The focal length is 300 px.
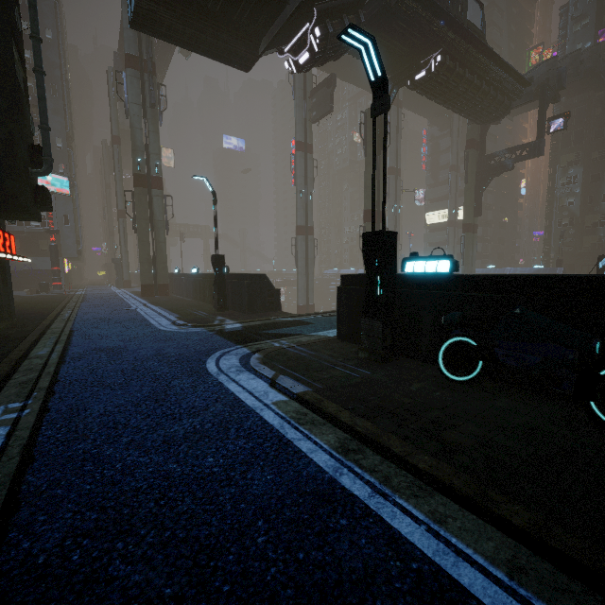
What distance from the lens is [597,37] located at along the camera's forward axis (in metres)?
42.1

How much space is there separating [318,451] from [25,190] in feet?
36.1

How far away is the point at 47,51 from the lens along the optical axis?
3525 cm

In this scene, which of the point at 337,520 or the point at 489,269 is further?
the point at 489,269

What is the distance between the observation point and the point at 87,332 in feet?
36.0

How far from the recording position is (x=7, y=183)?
8.59 meters

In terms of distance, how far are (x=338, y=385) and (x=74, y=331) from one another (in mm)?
10674

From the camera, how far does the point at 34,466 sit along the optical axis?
3.39 metres

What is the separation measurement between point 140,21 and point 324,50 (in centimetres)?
901

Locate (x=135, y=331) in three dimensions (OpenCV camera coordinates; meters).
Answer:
(-6.08, 1.05, 11.02)

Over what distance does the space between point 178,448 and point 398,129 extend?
48.0m

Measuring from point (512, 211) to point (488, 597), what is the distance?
75732mm

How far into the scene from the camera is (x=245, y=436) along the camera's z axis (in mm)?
3953

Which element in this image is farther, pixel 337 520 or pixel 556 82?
pixel 556 82

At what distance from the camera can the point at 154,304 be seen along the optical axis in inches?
776

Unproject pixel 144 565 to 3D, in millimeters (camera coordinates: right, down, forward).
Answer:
(-1166, 1940, 2229)

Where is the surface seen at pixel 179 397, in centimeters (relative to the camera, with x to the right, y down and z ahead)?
(-212, 163, 519)

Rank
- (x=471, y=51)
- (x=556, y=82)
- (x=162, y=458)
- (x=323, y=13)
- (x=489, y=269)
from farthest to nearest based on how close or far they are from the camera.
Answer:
(x=489, y=269)
(x=556, y=82)
(x=471, y=51)
(x=323, y=13)
(x=162, y=458)

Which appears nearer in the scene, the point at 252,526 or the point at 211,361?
the point at 252,526

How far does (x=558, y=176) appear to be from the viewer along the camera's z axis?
150 ft

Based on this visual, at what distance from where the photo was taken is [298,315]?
14.3 m

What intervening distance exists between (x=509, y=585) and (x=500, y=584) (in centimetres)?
5

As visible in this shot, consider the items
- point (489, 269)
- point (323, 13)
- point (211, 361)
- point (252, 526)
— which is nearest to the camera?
point (252, 526)
